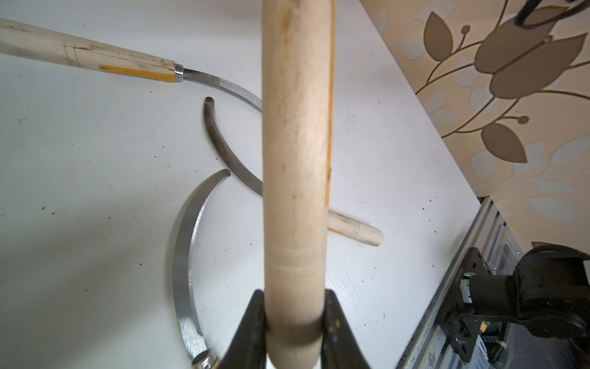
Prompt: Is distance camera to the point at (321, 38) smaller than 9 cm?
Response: Yes.

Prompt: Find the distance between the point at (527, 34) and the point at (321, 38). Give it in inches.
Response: 25.1 in.

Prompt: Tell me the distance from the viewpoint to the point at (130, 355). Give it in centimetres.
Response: 15.3 cm.

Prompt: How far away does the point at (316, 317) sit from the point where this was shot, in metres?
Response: 0.070 m.

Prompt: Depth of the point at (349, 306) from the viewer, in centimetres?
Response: 24.9 cm.

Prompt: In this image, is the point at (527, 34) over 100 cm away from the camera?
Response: No.

